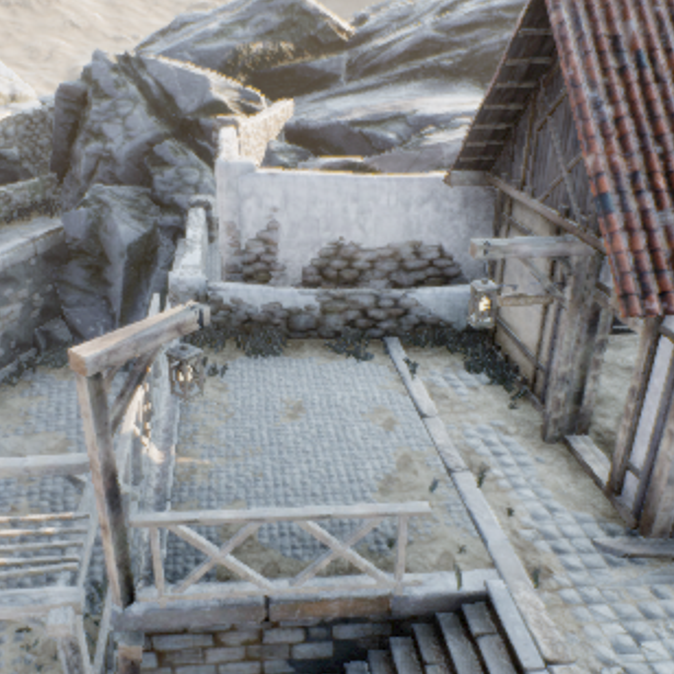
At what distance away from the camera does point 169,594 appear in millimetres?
7092

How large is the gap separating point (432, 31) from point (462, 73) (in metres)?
2.05

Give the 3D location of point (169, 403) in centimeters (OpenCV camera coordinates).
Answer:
(-274, 109, 1107)

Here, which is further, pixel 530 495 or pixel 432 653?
pixel 530 495

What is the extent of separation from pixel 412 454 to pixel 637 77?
17.4ft

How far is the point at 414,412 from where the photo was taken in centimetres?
1108

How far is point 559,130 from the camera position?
9.72 m

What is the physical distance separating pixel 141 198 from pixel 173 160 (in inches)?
59.8

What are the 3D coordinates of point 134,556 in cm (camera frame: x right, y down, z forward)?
(-236, 255, 780)

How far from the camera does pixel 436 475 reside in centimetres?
955

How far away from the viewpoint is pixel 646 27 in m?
8.30

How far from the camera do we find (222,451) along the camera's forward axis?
9899 mm

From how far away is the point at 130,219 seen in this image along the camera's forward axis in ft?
64.3

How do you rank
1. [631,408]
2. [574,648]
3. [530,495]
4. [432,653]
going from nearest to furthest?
[574,648]
[432,653]
[631,408]
[530,495]

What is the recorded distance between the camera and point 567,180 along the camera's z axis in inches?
373

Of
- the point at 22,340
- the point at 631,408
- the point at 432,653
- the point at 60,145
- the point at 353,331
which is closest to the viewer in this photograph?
the point at 432,653

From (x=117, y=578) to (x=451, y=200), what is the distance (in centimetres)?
887

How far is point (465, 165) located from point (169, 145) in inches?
459

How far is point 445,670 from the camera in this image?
24.0 feet

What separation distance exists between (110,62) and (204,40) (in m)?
4.46

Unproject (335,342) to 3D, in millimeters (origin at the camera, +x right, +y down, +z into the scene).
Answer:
(-73, 114, 12948)

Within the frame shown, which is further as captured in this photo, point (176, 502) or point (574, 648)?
point (176, 502)

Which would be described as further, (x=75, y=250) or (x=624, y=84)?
(x=75, y=250)
